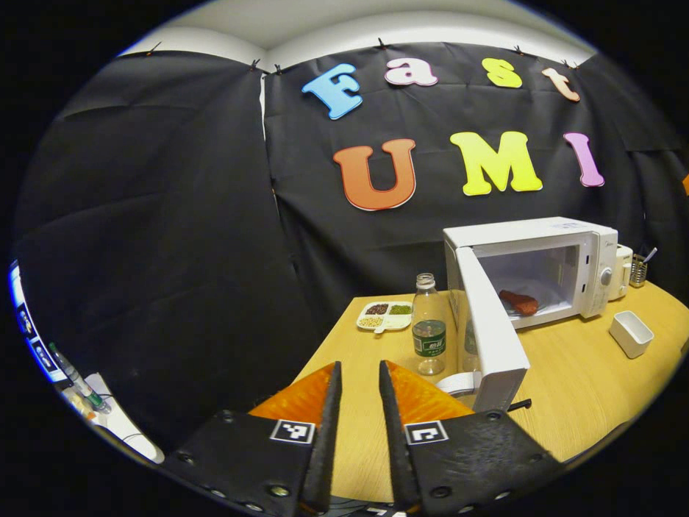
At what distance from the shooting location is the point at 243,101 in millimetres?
678

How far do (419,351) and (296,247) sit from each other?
66.3cm

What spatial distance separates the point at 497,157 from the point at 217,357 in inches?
50.92

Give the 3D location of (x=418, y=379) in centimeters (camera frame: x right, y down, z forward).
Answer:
(3.9, 7.6, 10.9)

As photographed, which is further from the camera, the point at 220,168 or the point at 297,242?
the point at 297,242

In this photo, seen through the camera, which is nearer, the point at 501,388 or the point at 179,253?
the point at 501,388

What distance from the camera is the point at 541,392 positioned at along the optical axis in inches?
8.44

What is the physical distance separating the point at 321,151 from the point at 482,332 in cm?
88.3

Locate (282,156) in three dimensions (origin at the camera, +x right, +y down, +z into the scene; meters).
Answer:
(-0.249, -0.449, 0.817)

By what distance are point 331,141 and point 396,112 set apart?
11.46 inches

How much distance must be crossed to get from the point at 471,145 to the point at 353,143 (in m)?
0.453

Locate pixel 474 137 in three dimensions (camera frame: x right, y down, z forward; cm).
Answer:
(47.9, -52.7, 68.0)

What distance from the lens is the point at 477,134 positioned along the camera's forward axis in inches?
26.48

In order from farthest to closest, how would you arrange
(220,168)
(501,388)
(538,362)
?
(220,168), (538,362), (501,388)

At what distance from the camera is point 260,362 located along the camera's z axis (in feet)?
2.493

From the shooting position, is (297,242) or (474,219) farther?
(297,242)

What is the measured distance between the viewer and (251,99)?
2.305 feet

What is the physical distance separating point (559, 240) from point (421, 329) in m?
0.346

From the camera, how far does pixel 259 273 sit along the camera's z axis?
2.587ft

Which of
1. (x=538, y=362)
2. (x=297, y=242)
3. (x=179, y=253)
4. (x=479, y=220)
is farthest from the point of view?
(x=297, y=242)

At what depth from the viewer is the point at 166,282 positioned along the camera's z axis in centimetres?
54.8

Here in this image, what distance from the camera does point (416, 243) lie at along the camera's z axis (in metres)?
0.813

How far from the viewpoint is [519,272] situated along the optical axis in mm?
536
